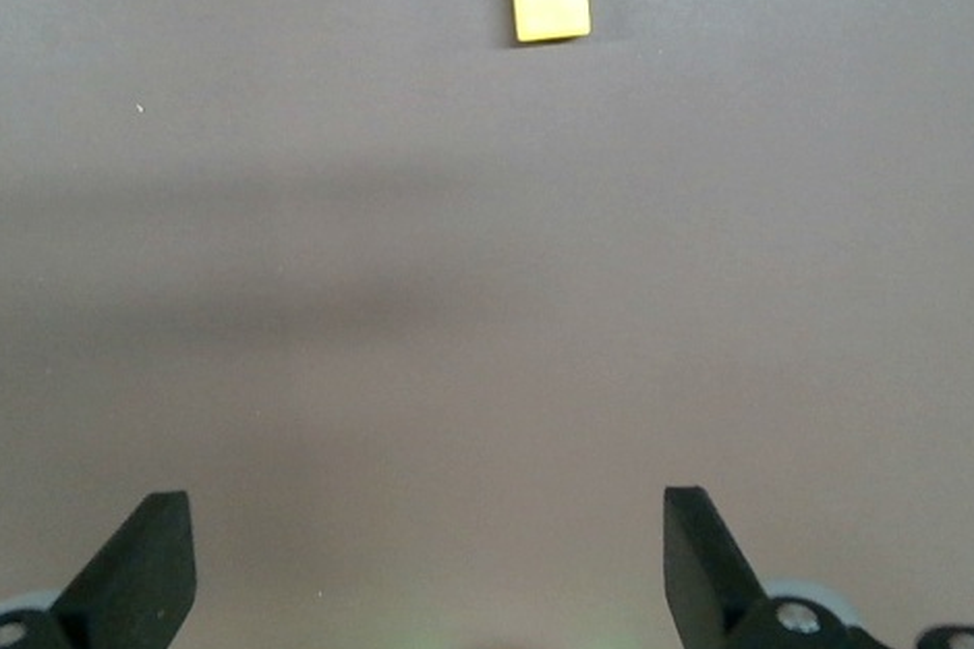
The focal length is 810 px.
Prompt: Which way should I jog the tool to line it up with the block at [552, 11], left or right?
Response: right

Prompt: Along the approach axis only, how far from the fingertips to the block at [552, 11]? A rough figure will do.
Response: approximately 41 centimetres

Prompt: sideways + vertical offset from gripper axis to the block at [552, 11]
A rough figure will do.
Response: 6 centimetres right, 15 centimetres up

